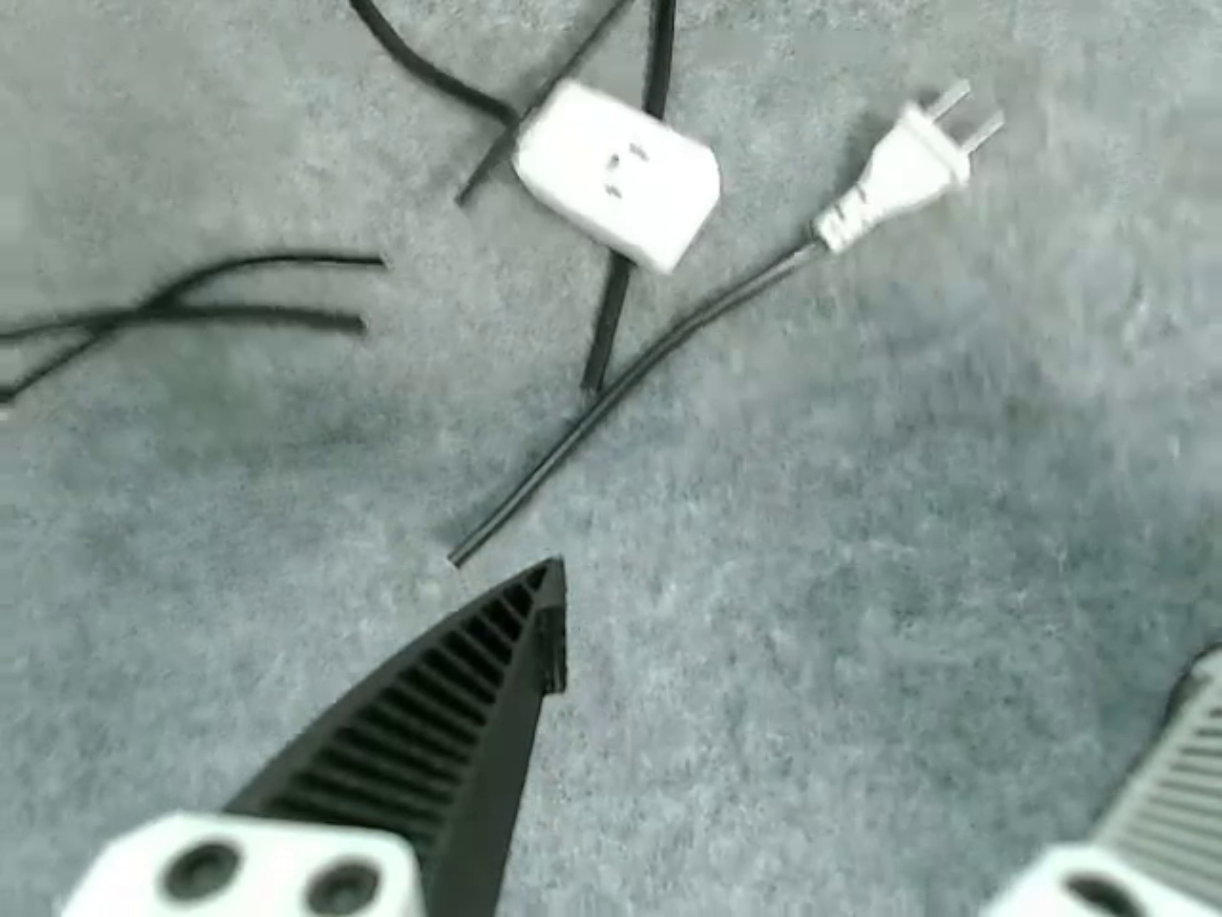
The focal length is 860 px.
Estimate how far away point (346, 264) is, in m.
0.25
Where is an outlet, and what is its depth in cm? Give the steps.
Position in the image: (604, 163)
Endpoints: (529, 125), (703, 221)
Size in pixels = sqrt((703 - 529)^2 + (221 - 125)^2) = 199 px
True size ≈ 5.2 cm
Distance from the camera = focal length * true size / size in pixels = 860 * 5.2 / 199 = 22.5 cm
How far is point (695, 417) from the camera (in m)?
0.23
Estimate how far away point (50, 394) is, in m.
0.26
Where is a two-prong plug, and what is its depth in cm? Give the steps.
Position in the image: (919, 163)
Endpoints: (875, 147), (938, 197)
Size in pixels = sqrt((938 - 875)^2 + (197 - 147)^2) = 80 px
True size ≈ 2.0 cm
Distance from the camera = focal length * true size / size in pixels = 860 * 2.0 / 80 = 21.5 cm
